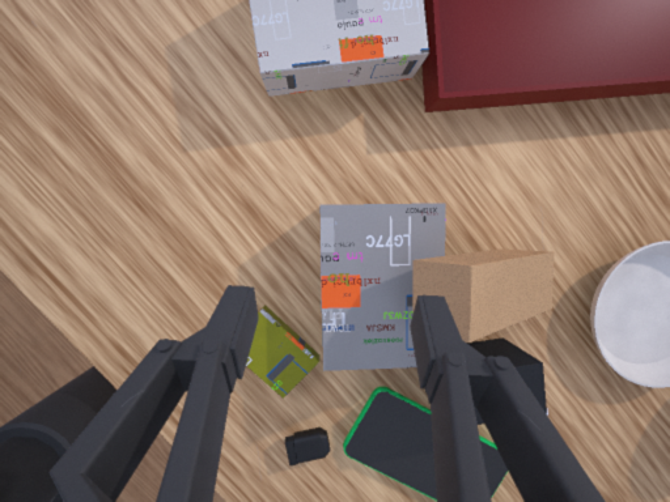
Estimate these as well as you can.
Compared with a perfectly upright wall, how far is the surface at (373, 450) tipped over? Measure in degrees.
About 90 deg
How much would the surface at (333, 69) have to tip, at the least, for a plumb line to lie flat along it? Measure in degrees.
About 2 deg
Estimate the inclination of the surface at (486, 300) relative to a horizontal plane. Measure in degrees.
About 35 deg
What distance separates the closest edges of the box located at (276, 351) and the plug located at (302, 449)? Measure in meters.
About 0.04 m
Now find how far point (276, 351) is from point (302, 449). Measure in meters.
About 0.10 m
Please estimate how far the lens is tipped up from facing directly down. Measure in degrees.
About 6 deg
